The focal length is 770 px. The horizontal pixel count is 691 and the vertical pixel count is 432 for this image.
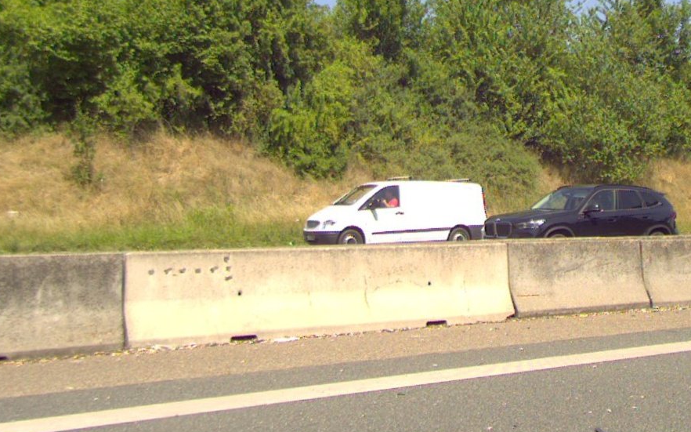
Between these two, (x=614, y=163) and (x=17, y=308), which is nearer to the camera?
(x=17, y=308)

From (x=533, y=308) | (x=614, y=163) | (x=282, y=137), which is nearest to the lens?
(x=533, y=308)

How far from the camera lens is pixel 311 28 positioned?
34.8m

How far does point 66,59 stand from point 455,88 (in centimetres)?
1731

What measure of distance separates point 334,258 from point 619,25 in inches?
1679

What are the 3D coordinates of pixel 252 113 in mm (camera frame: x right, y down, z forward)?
(-3884, -4237, 33661)

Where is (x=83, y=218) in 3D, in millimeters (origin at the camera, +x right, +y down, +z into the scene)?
(-7686, 40, 24245)

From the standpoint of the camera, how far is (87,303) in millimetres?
6965

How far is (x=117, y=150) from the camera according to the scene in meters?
30.4

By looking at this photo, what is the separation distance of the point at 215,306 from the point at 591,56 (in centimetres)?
3656

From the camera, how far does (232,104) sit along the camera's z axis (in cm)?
3355

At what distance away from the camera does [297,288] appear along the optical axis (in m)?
7.66

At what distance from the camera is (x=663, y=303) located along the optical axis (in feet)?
29.4

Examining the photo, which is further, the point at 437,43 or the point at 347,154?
the point at 437,43

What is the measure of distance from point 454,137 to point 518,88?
239 inches

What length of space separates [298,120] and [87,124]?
8446 mm

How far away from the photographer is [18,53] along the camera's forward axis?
30.8 metres

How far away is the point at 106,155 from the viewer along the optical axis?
97.7 ft

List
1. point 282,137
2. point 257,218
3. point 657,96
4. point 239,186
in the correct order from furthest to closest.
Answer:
point 657,96, point 282,137, point 239,186, point 257,218

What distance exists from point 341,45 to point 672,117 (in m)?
21.0

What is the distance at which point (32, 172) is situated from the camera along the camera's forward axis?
2773cm

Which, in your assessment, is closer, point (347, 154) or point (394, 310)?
point (394, 310)

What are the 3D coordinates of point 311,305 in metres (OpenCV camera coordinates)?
(-0.31, 0.83, 7.64)
